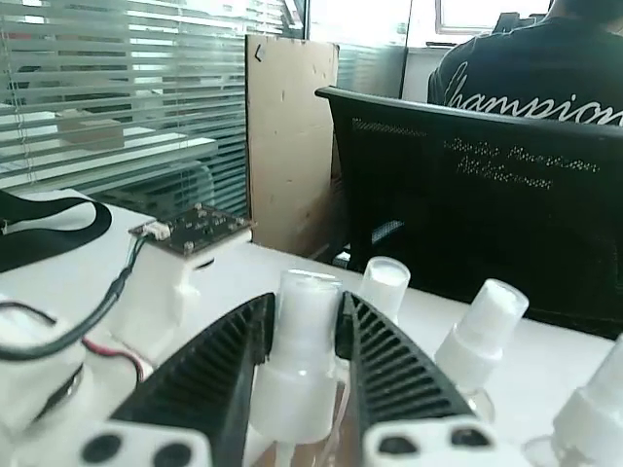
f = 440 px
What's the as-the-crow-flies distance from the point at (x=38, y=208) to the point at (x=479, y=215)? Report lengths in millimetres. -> around 612 mm
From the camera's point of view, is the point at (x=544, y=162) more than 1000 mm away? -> no
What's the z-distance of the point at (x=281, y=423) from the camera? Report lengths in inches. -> around 5.4 in
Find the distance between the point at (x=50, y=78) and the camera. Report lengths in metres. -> around 0.879 m
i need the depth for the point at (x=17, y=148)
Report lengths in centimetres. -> around 85.4 cm
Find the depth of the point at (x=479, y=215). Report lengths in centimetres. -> around 54.8 cm
